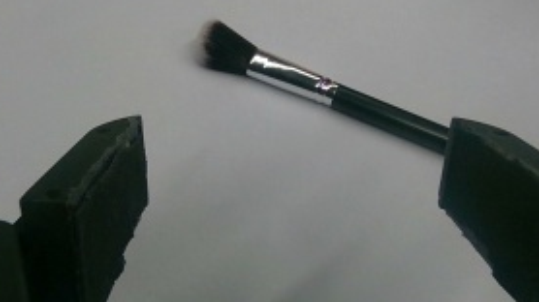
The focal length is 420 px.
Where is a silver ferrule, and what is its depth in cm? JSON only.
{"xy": [270, 68], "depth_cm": 21.4}
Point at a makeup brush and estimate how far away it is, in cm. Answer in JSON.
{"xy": [233, 57], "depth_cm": 21.7}
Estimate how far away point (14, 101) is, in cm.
20.1
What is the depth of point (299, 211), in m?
0.171
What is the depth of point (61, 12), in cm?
24.5
